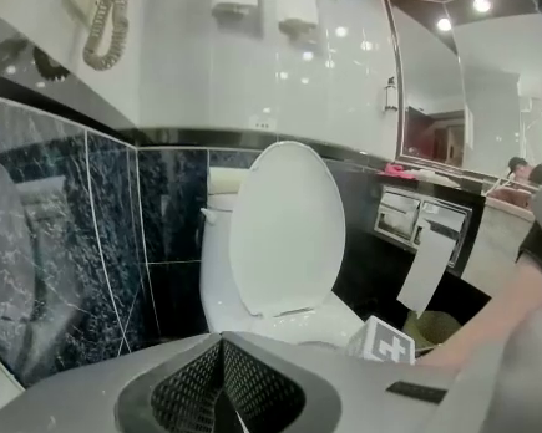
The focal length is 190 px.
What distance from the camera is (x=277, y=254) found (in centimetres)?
47.9

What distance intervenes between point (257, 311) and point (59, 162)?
489 millimetres

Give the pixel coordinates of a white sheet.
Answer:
(423, 276)

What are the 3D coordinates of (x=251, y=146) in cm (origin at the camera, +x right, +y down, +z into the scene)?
(-6.1, -24.0, 62.7)

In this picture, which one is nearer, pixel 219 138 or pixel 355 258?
pixel 219 138

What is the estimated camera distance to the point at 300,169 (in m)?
0.506

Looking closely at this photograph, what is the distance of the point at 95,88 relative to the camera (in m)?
0.187

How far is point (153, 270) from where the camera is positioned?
0.577 metres

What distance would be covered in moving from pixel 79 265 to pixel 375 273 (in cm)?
136.0

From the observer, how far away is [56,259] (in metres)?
0.111

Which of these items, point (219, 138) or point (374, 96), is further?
point (374, 96)

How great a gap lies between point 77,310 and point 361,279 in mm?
1271

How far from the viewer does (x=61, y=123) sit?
0.390 feet

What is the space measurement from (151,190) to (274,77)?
1.884 feet

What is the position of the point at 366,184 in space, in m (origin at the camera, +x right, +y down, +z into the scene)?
(0.382, -0.128, 0.747)

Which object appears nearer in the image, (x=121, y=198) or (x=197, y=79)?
(x=121, y=198)

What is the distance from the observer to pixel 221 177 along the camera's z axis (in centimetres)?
55.6

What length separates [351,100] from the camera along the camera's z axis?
2.495 feet
